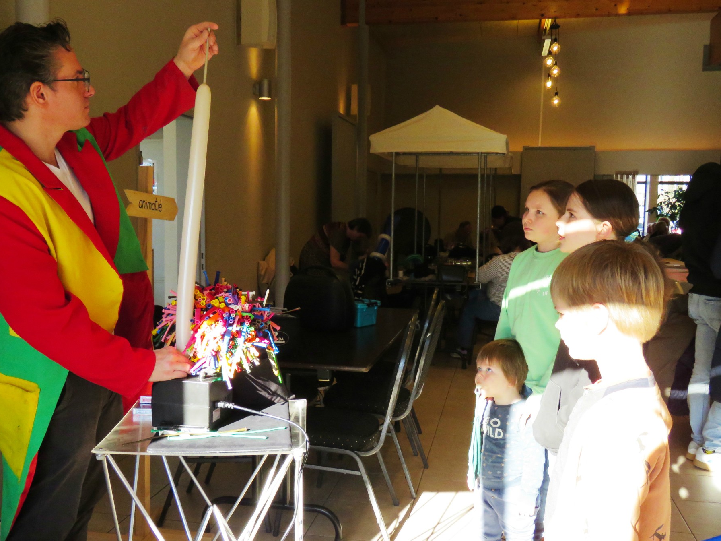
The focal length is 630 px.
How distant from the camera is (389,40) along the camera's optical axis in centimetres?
1184

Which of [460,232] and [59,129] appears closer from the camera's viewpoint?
[59,129]

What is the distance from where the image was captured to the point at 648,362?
3.65 metres

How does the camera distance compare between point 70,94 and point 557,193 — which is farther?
point 557,193

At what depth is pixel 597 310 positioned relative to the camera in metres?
1.13

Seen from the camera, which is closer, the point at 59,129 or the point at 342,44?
the point at 59,129

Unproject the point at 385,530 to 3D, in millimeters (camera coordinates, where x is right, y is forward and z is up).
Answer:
(95, 2438, -999)

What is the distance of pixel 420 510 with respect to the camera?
2.87 metres

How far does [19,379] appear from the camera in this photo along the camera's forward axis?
131cm

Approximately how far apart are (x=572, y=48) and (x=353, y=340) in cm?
1052

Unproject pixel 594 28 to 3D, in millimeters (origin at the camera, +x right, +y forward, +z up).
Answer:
(4231, 11558, 4371)

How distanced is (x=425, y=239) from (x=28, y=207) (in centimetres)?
729

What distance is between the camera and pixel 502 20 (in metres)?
9.30

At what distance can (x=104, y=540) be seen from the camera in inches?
73.6

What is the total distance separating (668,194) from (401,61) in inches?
215

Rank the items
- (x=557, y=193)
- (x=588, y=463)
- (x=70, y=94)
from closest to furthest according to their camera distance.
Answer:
1. (x=588, y=463)
2. (x=70, y=94)
3. (x=557, y=193)

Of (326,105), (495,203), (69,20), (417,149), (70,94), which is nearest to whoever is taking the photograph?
(70,94)

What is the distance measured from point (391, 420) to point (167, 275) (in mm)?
3040

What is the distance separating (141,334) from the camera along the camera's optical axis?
5.23 feet

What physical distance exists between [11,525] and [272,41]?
4781 mm

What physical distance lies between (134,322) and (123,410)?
0.23 meters

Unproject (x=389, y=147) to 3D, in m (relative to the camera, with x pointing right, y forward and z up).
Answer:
(0.26, 5.74, 1.12)

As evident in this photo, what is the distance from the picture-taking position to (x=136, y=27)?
3876 millimetres
